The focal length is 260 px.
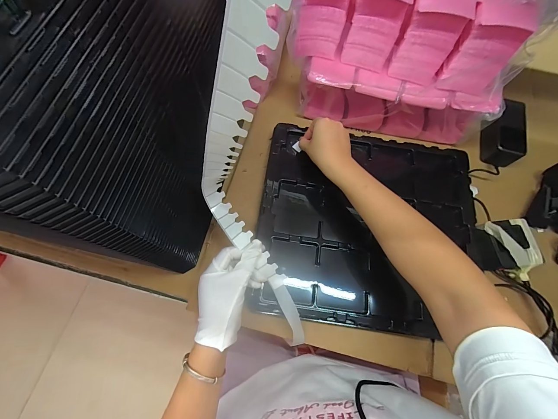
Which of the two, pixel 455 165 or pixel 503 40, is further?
pixel 455 165

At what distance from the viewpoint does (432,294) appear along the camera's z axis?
0.988 feet

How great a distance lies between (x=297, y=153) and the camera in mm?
476

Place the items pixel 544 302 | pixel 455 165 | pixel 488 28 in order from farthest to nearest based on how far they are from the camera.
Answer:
pixel 455 165
pixel 544 302
pixel 488 28

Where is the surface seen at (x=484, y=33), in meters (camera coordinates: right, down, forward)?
(0.279, -0.239, 0.348)

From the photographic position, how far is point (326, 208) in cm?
44.3

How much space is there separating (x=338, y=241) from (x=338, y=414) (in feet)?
0.743

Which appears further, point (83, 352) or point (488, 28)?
point (83, 352)

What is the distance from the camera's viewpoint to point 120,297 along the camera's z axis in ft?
3.374

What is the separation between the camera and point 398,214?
0.338 m

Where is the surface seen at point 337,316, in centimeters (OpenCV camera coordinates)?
(8.7, 15.9, 38.2)

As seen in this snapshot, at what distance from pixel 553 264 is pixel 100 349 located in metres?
1.340

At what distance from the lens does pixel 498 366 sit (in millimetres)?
214

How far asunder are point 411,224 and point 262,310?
9.40 inches

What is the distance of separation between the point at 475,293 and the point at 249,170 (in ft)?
1.249

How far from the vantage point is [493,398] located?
0.210 meters

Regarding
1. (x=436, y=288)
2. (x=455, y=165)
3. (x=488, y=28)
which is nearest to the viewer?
(x=436, y=288)

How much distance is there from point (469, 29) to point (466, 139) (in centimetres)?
23.8

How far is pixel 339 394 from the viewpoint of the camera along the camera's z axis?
0.326 m

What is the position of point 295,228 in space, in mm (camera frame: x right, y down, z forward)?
(28, 32, 434)

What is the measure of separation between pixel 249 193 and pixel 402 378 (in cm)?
43.6

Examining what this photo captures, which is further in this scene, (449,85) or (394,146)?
(394,146)

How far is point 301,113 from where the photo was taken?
0.532m
